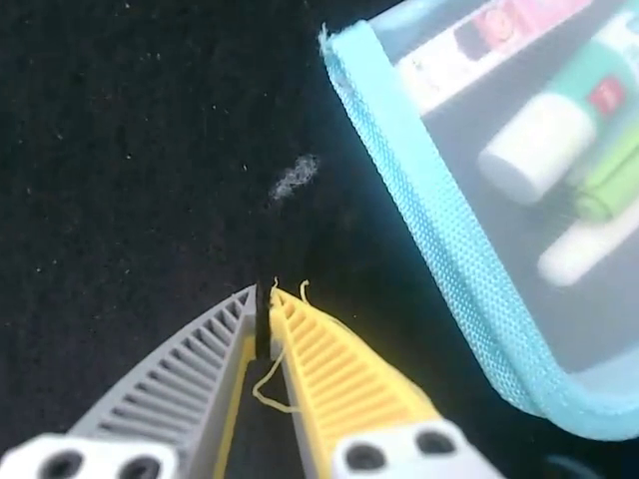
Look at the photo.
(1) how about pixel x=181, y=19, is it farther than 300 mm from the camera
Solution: No.
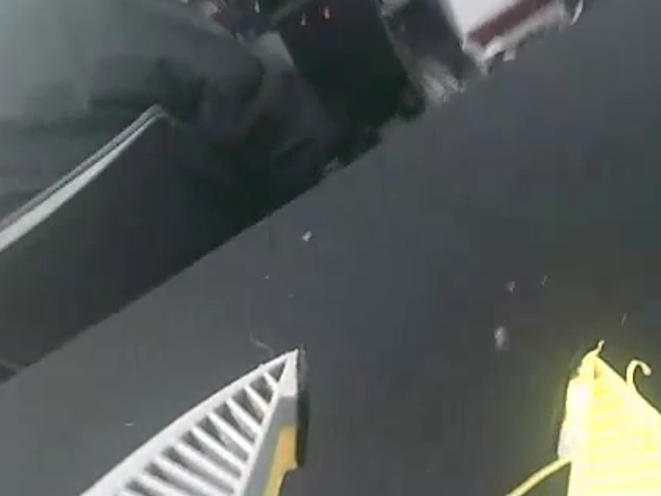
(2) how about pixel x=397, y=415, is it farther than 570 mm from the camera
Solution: No.
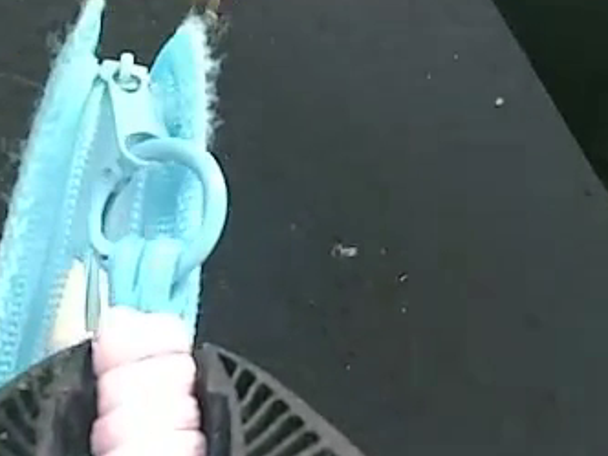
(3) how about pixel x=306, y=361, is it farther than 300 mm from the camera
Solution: Yes.
